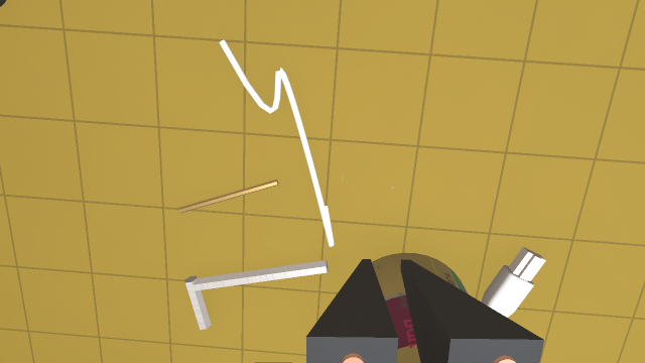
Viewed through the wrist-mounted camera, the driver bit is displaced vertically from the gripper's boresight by 0.004 meters up.
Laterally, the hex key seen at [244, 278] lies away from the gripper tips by 0.073 meters to the left.
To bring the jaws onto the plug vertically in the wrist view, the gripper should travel 0.041 meters down.
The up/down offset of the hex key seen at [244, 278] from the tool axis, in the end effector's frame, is 0.046 meters down.
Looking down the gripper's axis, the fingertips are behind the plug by 0.054 meters.
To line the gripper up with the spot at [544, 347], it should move 0.112 meters to the right and 0.094 meters down.
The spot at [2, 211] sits 0.230 meters from the gripper's fingertips.
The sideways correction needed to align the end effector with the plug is 0.080 meters to the right.
